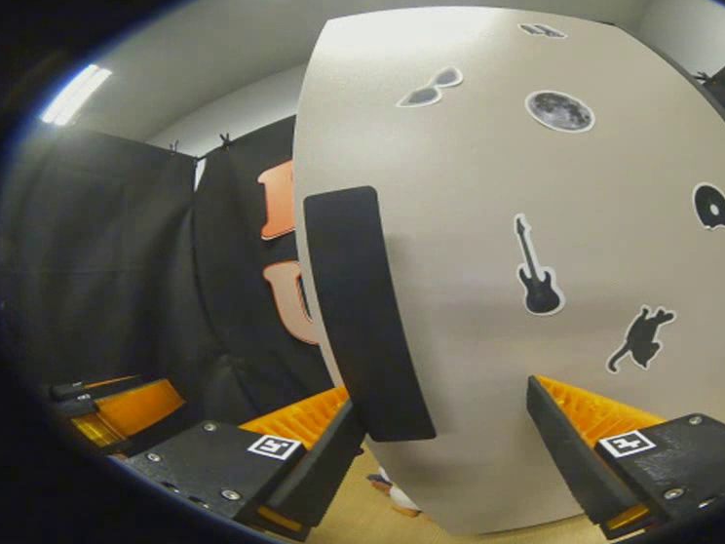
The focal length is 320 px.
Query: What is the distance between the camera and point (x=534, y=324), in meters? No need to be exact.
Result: approximately 0.13 meters
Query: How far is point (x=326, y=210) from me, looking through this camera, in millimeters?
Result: approximately 119 millimeters
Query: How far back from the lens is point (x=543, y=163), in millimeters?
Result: approximately 134 millimeters
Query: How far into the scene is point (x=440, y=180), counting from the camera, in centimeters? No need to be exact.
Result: approximately 15 centimeters
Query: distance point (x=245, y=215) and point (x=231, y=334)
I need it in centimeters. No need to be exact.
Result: approximately 37 centimeters
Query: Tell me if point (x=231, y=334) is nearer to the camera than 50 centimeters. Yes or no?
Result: no
